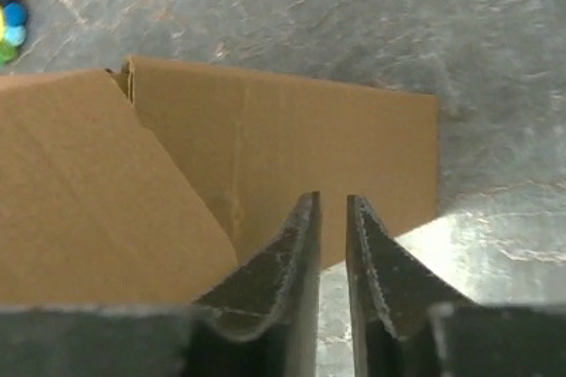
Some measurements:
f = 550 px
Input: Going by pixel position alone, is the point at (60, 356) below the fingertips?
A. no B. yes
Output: B.
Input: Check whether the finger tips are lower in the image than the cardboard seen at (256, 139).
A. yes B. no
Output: A.
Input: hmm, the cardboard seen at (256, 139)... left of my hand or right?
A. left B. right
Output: A.
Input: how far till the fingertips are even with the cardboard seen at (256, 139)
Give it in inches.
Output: 0.5 inches
